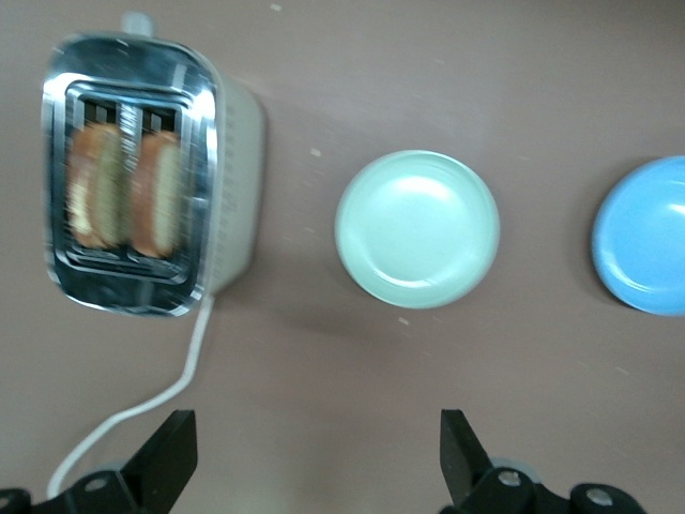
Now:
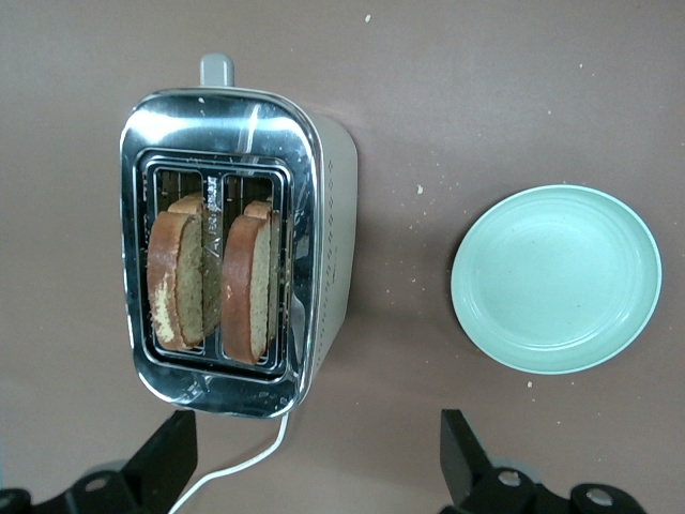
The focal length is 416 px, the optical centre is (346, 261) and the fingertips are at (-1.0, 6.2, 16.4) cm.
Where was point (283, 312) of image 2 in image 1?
[185, 223]
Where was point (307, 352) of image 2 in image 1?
[205, 257]
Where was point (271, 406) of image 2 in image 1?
[173, 304]
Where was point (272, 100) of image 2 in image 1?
[183, 49]
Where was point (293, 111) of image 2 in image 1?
[200, 60]
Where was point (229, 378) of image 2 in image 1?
[137, 279]
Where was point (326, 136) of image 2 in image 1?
[233, 91]
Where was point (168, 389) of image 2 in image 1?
[82, 291]
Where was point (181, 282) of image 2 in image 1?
[97, 184]
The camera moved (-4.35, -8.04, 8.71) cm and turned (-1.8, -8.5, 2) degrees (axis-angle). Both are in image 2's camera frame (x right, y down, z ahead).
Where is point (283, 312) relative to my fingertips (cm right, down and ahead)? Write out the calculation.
Match in image 1: (185, 223)
Lens distortion: small
Corrected for the turn = (185, 223) rotated by (1.8, 8.5, -2) degrees = (251, 216)
Parallax in y = 216 - 312 = -96 px
Pixels from centre = 216 - 261 = -45 px
Depth = (focal length × move down - pixels from centre × move ahead) / parallax = (416 × (-8.04) - (-45) × 8.71) / (-96) = (-3344.64 - (-391.95)) / (-96) = -2952.69 / (-96) = 30.8 cm
Right of the camera = (x - centre x) × depth / focal length = (283 - 346) × 30.8 / 416 = -4.7 cm
Down from the camera = (y - centre y) × depth / focal length = (312 - 261) × 30.8 / 416 = 3.8 cm
Offset = (right, down, depth) - fingertips = (-4.7, 3.8, 30.8) - (-1.0, 6.2, 16.4) = (-3.7, -2.4, 14.4) cm
Between the fingers? no
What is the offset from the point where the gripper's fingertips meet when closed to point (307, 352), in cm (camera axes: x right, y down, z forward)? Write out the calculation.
Match in image 1: (205, 257)
Lens distortion: small
Corrected for the turn = (205, 257) rotated by (1.8, 8.5, -2) degrees = (271, 248)
Parallax in y = 248 - 352 = -104 px
Pixels from centre = 248 - 261 = -13 px
Depth = (focal length × move down - pixels from centre × move ahead) / parallax = (416 × (-8.04) - (-13) × 8.71) / (-104) = (-3344.64 - (-113.23)) / (-104) = -3231.41 / (-104) = 31.1 cm
Right of the camera = (x - centre x) × depth / focal length = (307 - 346) × 31.1 / 416 = -2.9 cm
Down from the camera = (y - centre y) × depth / focal length = (352 - 261) × 31.1 / 416 = 6.8 cm
Offset = (right, down, depth) - fingertips = (-2.9, 6.8, 31.1) - (-1.0, 6.2, 16.4) = (-1.9, 0.6, 14.7) cm
Between the fingers? no
